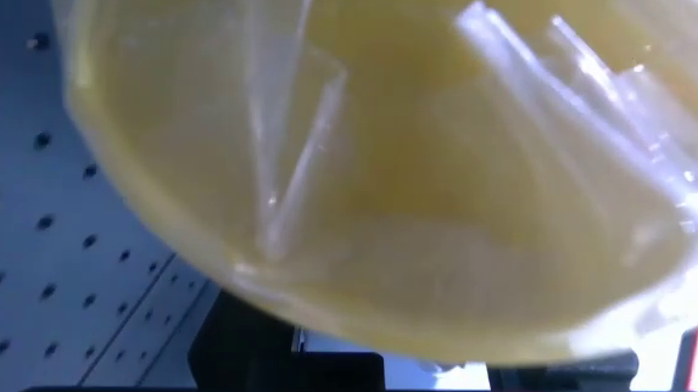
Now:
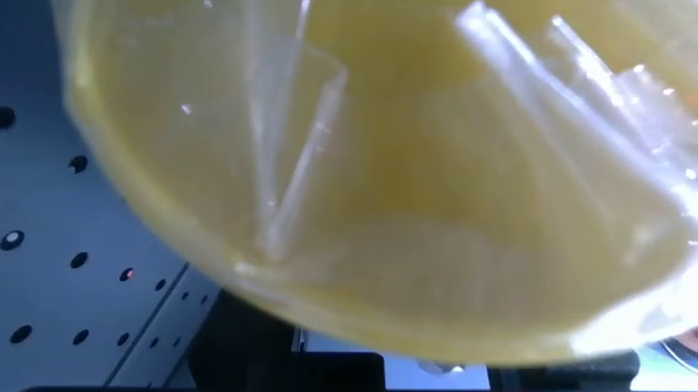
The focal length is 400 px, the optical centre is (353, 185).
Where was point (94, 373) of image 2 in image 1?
[99, 334]
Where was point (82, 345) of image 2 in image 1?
[91, 307]
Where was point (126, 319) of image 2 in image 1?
[125, 292]
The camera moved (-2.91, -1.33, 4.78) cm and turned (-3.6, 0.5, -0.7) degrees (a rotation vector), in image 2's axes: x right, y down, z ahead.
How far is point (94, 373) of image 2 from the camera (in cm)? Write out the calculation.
In image 1: (99, 334)
Lens distortion: small
Without the rotation = (99, 334) rotated by (3.6, -0.5, 0.7) degrees = (98, 304)
Disparity in y = 304 - 373 = -69 px
Pixels from centre = 304 - 185 = 119 px
Depth = (focal length * move down - pixels from centre * move ahead) / disparity = (400 * (-1.33) - 119 * 4.78) / (-69) = (-532 - 568.82) / (-69) = -1100.82 / (-69) = 16.0 cm
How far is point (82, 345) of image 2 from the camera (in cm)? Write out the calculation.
In image 1: (91, 307)
Lens distortion: small
Without the rotation = (91, 307) rotated by (3.6, -0.5, 0.7) degrees = (89, 277)
Disparity in y = 277 - 345 = -68 px
Pixels from centre = 277 - 185 = 92 px
Depth = (focal length * move down - pixels from centre * move ahead) / disparity = (400 * (-1.33) - 92 * 4.78) / (-68) = (-532 - 439.76) / (-68) = -971.76 / (-68) = 14.3 cm
